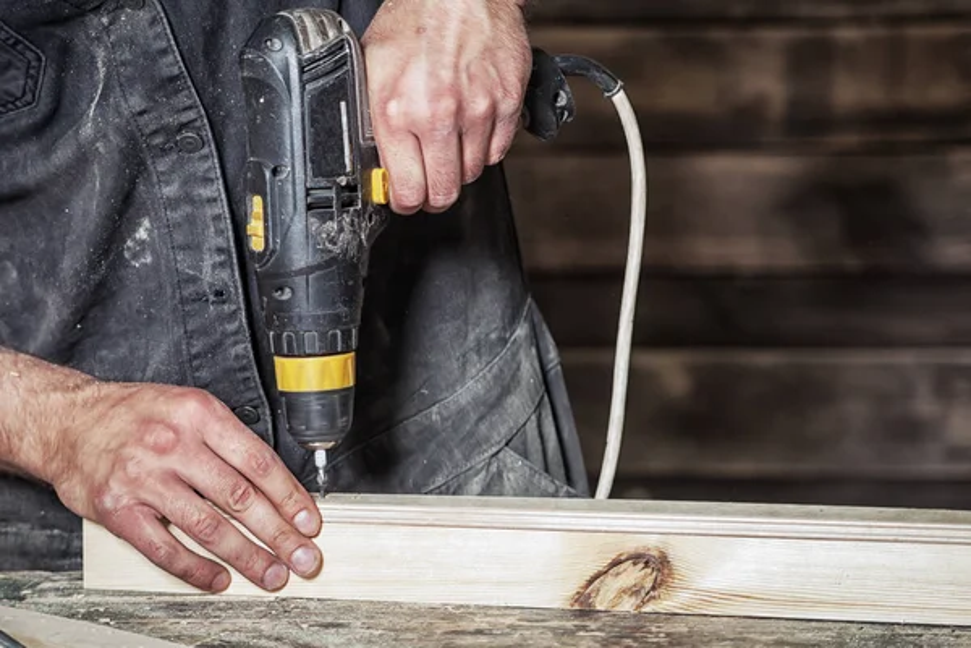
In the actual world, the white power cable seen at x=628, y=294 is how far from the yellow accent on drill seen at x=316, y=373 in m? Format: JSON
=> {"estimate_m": 0.26}
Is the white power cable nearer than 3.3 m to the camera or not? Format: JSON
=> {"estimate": true}
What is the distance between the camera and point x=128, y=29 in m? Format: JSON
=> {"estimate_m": 1.44}
